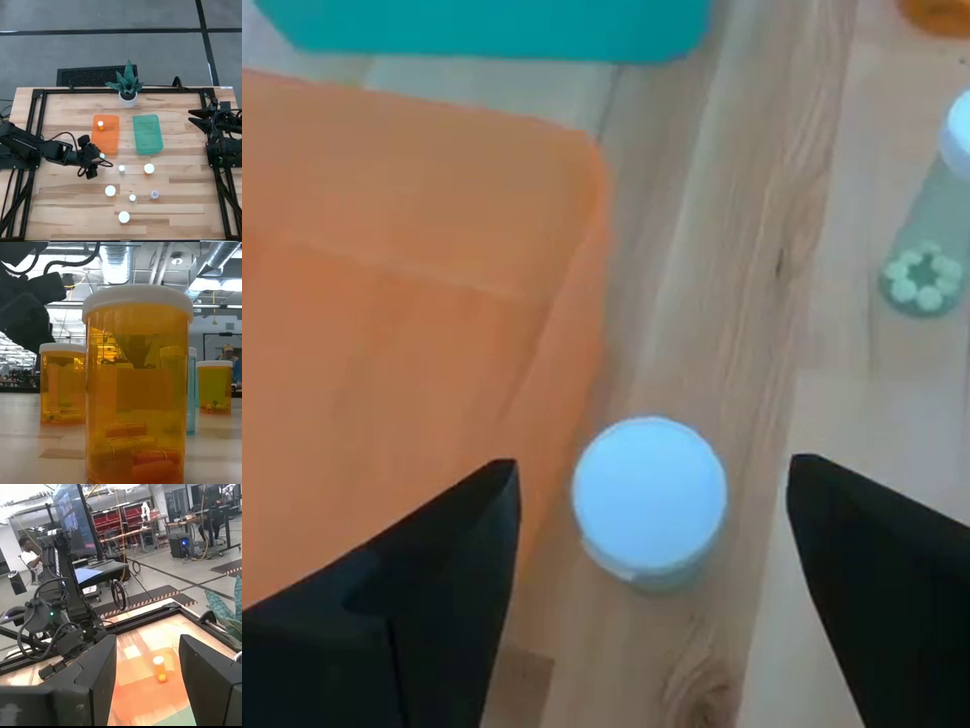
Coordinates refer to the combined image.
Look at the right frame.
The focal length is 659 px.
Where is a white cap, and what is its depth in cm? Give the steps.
Position in the image: (648, 497)
Edge pixels: (615, 576), (680, 422)
Size in pixels = √((680 − 615)² + (576 − 422)²) = 167 px
True size ≈ 2.8 cm
Distance from the camera = focal length × true size / size in pixels = 659 × 2.8 / 167 = 11.0 cm
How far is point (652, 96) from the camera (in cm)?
23.1
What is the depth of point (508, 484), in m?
0.097
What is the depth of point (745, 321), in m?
0.191
